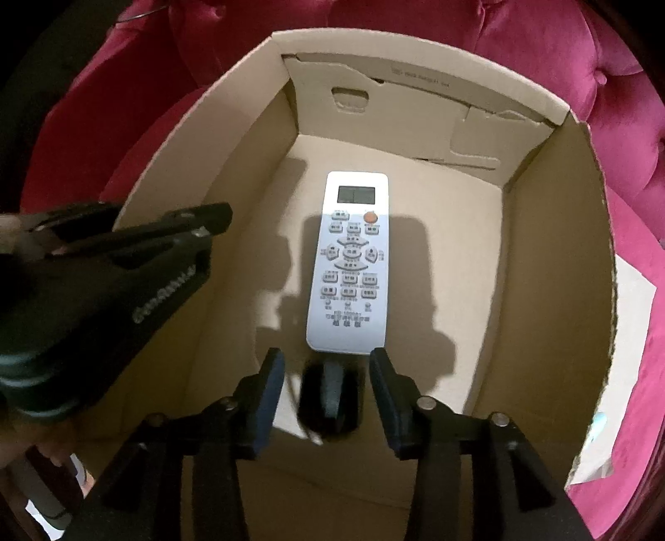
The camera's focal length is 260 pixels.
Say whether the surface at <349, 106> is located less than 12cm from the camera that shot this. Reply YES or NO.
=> NO
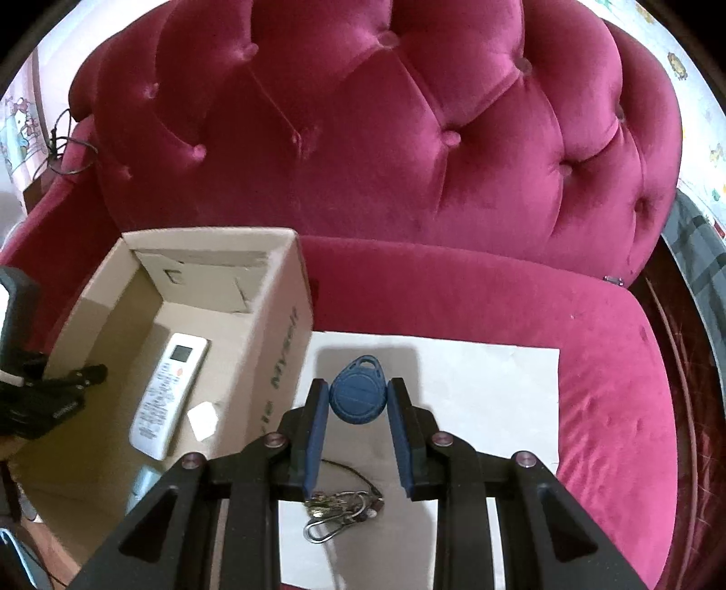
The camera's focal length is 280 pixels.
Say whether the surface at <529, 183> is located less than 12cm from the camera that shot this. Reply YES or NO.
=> NO
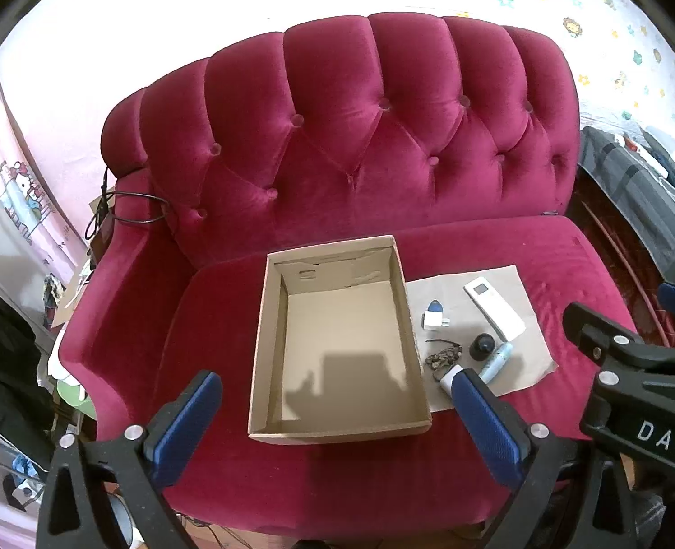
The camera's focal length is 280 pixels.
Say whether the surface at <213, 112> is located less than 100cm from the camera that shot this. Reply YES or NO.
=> YES
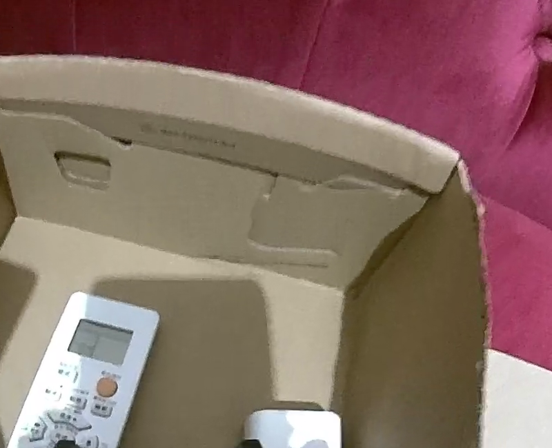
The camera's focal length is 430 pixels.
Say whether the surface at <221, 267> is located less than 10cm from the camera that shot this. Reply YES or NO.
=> NO
